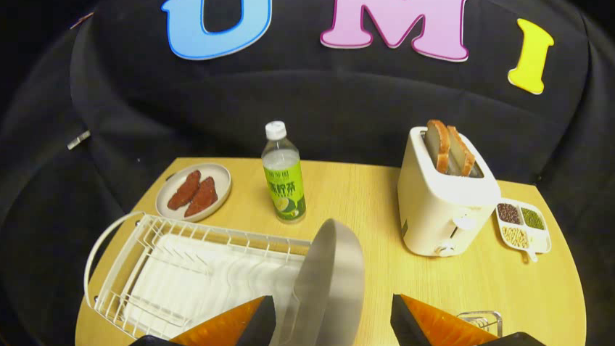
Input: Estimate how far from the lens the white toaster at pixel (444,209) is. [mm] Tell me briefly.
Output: Roughly 273 mm from the viewpoint.
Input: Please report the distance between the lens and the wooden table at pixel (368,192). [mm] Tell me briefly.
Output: Somewhere near 496 mm.
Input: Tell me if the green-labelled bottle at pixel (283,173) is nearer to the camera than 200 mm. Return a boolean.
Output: False
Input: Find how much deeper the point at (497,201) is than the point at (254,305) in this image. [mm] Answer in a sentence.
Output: Depth difference is 132 mm.
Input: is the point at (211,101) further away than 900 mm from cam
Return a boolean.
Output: False
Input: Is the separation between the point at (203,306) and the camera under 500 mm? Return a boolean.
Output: True
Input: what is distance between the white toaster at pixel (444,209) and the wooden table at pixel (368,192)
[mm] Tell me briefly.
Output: Estimated: 228 mm.
